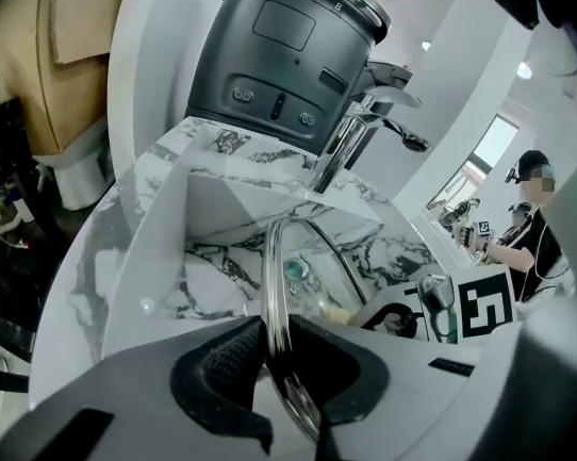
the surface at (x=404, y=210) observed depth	520 mm
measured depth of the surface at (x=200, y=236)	246 mm
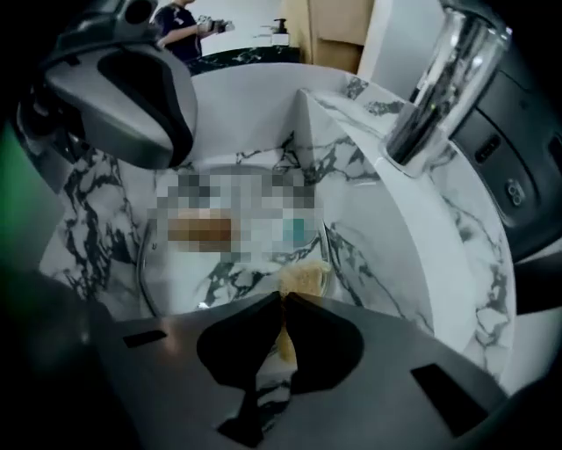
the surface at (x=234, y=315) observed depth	63 mm
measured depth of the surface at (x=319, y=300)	89 mm
